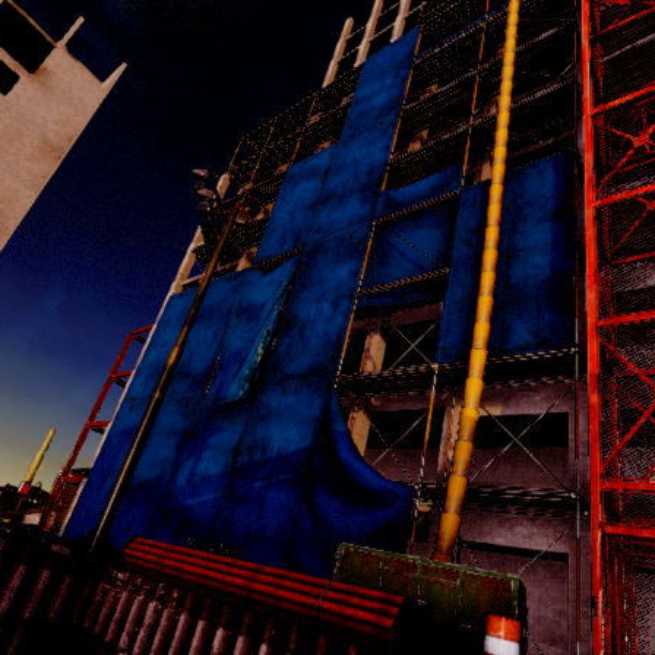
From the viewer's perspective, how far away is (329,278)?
70.0 ft

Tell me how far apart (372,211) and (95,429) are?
25.6 metres

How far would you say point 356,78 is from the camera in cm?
3365

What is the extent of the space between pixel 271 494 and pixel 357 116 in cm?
2230

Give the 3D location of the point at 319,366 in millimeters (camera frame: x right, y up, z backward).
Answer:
(-335, -1592, -18438)

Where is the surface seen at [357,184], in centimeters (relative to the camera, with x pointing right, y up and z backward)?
(145, 700, -2435)

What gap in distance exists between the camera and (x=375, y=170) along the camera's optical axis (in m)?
24.1

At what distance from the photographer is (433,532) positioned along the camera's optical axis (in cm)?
1384

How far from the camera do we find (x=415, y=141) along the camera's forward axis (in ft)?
87.7

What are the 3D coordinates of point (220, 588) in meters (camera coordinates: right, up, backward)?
(-1.88, -4.57, -7.69)

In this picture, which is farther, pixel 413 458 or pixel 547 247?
pixel 413 458

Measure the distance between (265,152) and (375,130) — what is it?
11.5 meters

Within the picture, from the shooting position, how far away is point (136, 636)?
8090 mm

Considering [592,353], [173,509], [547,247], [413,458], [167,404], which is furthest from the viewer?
[167,404]

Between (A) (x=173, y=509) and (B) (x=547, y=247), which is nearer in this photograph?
(B) (x=547, y=247)

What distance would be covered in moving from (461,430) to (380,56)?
89.0 feet

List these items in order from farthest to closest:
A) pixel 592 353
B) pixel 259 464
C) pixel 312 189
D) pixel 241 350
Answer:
1. pixel 312 189
2. pixel 241 350
3. pixel 259 464
4. pixel 592 353

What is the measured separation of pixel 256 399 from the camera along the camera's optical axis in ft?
64.4

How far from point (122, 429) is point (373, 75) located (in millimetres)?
25781

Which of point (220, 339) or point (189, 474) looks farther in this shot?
point (220, 339)

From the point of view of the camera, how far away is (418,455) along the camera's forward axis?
66.9 feet

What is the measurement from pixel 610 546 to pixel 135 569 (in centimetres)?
1125

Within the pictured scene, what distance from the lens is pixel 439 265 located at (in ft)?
58.2
